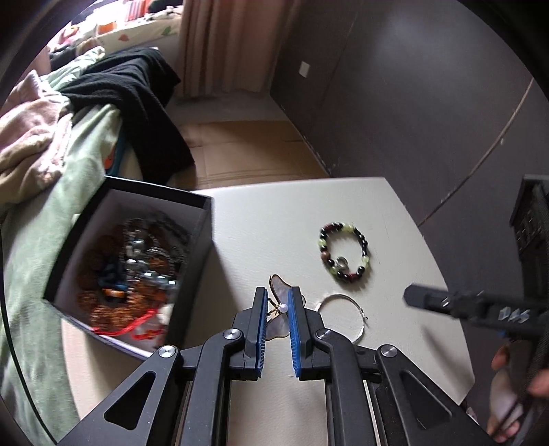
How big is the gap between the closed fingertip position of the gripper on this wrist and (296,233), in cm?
9.4

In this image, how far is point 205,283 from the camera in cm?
16.8

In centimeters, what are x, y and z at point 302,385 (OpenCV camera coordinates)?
(2.1, 11.8, 14.0)

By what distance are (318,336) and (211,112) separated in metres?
1.37

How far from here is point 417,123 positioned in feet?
1.56

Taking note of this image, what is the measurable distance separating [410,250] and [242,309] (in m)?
0.22

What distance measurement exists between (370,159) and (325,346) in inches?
31.45

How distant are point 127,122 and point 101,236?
0.46m

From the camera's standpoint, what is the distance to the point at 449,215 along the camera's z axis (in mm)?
456

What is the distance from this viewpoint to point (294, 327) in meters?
0.09

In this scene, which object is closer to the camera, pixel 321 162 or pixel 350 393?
pixel 350 393

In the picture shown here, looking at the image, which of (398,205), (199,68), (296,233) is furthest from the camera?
(199,68)

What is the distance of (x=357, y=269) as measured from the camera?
0.677 feet

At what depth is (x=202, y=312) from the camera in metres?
0.15

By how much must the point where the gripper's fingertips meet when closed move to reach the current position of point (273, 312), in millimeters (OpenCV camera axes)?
(-1, 13, 2)

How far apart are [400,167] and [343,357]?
28.14 inches

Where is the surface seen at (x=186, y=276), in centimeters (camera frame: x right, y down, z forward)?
(-5.3, 2.3, 11.7)

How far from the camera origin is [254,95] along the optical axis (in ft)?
4.25

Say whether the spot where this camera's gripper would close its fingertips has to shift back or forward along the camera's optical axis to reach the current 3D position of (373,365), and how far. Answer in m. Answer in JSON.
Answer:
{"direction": "back", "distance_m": 0.067}

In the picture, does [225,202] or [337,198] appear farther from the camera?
[337,198]

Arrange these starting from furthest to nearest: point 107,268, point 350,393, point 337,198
point 337,198, point 107,268, point 350,393

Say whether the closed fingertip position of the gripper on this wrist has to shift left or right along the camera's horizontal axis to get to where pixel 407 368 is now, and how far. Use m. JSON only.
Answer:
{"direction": "right", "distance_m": 0.047}

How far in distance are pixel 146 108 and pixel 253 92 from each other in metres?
1.12

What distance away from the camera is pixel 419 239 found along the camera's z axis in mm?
247

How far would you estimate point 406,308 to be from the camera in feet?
0.63

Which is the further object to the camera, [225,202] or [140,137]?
[140,137]

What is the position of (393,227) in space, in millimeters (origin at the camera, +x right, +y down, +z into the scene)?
(153, -14, 247)
